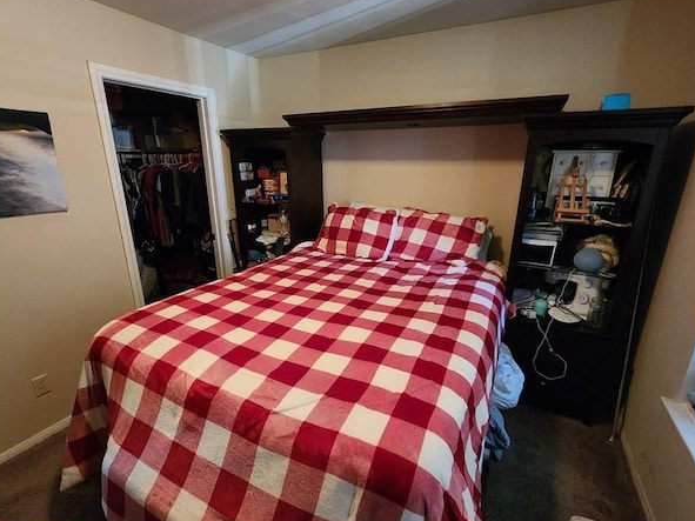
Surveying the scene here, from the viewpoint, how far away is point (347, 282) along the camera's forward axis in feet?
6.07

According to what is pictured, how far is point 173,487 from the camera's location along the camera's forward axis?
102 cm

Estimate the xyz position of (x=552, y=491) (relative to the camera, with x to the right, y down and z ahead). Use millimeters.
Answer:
(943, 1061, 1511)

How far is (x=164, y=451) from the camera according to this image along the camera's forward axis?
1.07 meters

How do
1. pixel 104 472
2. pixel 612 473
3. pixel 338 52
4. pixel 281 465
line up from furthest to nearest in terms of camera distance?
pixel 338 52, pixel 612 473, pixel 104 472, pixel 281 465

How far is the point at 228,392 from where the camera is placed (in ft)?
3.28

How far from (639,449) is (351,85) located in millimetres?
2819

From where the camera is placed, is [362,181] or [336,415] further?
[362,181]

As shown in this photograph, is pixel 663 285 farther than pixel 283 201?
No

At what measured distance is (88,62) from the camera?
5.99 ft

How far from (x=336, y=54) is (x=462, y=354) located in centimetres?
242

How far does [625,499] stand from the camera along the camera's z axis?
147 cm

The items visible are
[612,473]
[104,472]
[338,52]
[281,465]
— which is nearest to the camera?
[281,465]

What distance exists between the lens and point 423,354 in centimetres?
114

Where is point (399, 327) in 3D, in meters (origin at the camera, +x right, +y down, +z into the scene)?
(0.21, 0.27, 1.33)

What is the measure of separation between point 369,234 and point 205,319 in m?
1.25

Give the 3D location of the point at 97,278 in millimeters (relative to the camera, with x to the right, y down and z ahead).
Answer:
(-1502, 107, 2004)

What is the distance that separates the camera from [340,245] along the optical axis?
7.73 ft

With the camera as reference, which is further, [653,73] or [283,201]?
[283,201]

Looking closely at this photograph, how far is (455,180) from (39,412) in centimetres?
290

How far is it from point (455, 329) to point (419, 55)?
196 cm

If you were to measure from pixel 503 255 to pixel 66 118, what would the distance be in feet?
9.07

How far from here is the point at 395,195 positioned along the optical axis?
2.63 metres
